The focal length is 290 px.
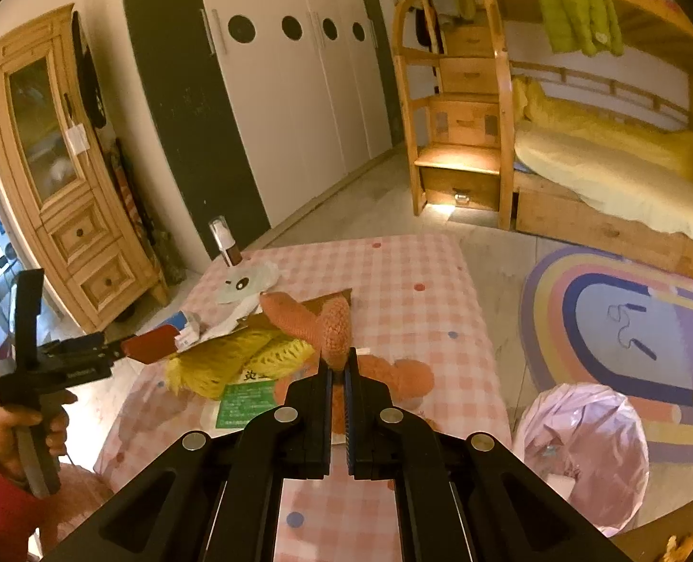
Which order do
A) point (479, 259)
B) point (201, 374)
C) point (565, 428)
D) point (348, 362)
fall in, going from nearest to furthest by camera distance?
point (348, 362) < point (201, 374) < point (565, 428) < point (479, 259)

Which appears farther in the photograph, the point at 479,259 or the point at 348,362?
the point at 479,259

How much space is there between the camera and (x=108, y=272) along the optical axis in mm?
929

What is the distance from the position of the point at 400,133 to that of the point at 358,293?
8.292ft

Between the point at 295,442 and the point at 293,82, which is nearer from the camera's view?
the point at 295,442

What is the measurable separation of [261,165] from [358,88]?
109.4 cm

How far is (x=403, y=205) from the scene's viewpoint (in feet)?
5.155

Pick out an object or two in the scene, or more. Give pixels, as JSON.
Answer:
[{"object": "orange knitted toy", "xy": [334, 328]}]

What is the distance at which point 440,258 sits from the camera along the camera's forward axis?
43.4 centimetres

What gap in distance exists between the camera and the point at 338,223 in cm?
152.7

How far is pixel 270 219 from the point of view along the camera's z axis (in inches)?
57.23

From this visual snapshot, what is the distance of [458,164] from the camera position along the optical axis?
1.193 metres

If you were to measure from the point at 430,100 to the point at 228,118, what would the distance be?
1.034 metres

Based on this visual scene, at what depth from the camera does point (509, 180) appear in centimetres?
106.2

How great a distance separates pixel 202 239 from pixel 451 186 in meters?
1.213

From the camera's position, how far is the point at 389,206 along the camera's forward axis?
1.579m

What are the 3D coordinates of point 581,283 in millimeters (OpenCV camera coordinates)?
(889, 5, 851)

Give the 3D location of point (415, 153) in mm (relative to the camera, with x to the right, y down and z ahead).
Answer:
(324, -600, 1265)
